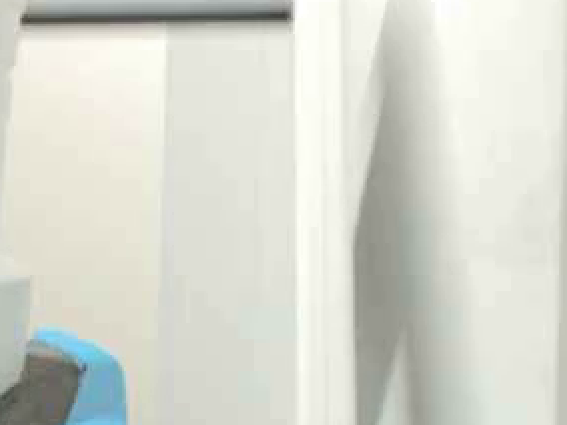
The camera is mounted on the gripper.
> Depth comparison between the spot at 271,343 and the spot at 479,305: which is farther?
The spot at 271,343.
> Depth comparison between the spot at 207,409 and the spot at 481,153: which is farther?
The spot at 207,409.
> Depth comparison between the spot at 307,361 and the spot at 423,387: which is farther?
The spot at 423,387.
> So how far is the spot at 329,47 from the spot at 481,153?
Around 7.0cm.
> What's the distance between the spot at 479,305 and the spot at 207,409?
Around 23.7cm.
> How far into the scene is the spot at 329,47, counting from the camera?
Around 34.1cm.
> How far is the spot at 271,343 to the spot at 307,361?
Around 15.0cm.
